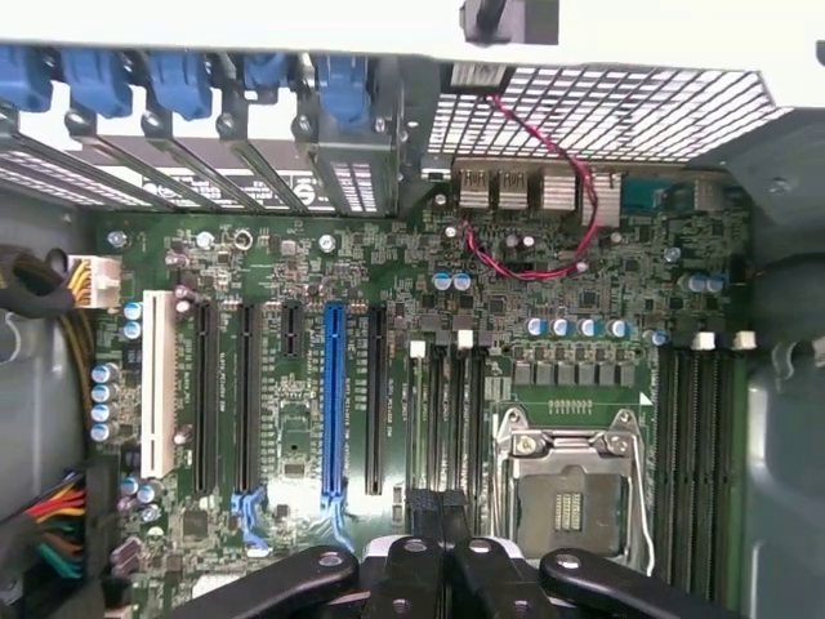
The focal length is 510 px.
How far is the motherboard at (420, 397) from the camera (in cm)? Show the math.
Actual size ≈ 31.4 cm
Edges: (96, 409), (743, 387)
Apparent size = √((743 − 96)² + (409 − 387)²) = 647 px
Depth = focal length × actual size / apparent size = 510 × 31.4 / 647 = 24.8 cm
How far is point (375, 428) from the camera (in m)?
0.246
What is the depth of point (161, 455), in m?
0.230
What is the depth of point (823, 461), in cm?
21.5
